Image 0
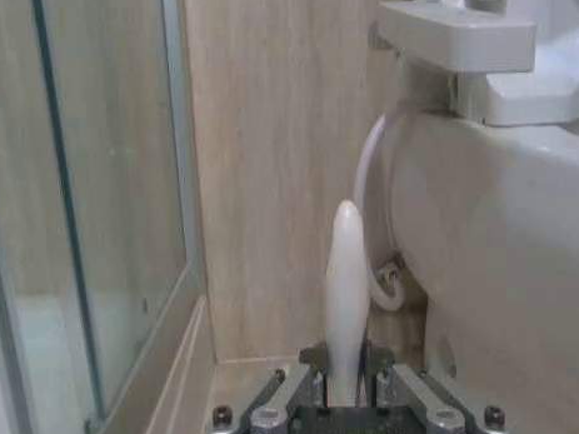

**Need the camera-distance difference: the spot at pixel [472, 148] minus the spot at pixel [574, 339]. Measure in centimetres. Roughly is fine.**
about 11 cm

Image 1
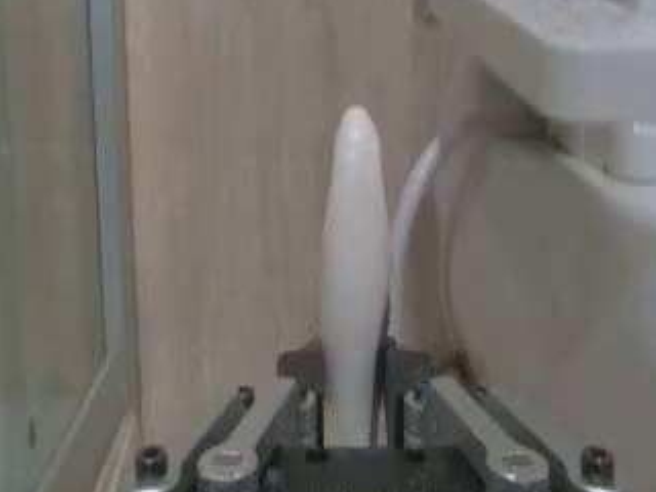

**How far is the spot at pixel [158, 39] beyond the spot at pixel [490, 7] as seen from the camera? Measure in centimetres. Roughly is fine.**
about 43 cm

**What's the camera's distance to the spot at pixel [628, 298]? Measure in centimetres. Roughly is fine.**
about 36 cm

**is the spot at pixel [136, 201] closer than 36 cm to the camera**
no

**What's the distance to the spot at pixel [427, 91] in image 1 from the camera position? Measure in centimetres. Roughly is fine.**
about 76 cm

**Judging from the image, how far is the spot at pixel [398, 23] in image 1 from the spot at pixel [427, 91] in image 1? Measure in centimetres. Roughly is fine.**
about 7 cm

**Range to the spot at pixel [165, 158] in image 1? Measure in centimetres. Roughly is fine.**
about 80 cm

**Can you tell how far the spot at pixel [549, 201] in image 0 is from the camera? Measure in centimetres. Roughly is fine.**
about 30 cm

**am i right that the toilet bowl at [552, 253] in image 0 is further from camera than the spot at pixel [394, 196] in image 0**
no

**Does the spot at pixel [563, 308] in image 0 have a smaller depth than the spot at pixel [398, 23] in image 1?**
yes

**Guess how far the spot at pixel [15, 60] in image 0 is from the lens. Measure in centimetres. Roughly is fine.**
about 39 cm

